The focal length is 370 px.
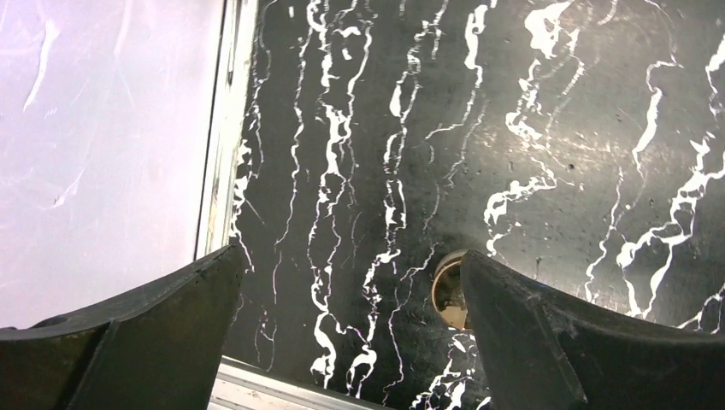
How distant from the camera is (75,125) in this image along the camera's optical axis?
272 mm

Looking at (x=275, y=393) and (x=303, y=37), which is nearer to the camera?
(x=303, y=37)

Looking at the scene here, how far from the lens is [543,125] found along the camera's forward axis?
300mm

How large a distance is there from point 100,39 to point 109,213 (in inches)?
5.51

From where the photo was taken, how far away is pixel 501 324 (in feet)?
0.354

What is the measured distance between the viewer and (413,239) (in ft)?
1.091

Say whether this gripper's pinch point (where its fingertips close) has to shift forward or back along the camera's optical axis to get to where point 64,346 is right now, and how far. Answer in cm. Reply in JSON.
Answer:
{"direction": "back", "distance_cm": 9.1}

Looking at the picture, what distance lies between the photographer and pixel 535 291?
0.095 m

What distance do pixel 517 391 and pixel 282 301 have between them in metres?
0.298

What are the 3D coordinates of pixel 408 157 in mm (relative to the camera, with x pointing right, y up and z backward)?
(46, 45, -328)

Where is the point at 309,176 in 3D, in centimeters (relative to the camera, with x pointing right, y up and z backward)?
(-4.4, 3.1, -35.2)

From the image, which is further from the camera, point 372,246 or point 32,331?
point 372,246

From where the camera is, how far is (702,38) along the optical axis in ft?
0.884

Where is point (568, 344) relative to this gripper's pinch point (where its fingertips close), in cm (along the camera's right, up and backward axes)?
(4.6, -1.0, 7.5)

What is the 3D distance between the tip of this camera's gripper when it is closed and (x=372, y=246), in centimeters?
19.5

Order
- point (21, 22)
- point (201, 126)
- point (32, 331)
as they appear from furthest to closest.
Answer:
point (201, 126), point (21, 22), point (32, 331)

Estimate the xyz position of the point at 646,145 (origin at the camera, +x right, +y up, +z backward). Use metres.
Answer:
(0.226, 0.049, -0.283)

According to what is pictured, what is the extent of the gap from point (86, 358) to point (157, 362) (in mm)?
25

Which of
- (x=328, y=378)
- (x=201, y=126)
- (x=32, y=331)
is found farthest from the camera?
(x=201, y=126)

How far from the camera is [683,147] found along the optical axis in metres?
0.277

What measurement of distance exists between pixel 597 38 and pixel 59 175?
42.1 centimetres

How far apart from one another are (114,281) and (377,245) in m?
0.243

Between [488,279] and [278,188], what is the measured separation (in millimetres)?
273

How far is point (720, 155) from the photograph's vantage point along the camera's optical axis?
10.71 inches

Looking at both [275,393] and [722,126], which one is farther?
[275,393]

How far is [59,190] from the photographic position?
0.885 feet

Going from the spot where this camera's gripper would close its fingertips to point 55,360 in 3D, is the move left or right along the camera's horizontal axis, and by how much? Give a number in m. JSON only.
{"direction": "left", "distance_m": 0.045}
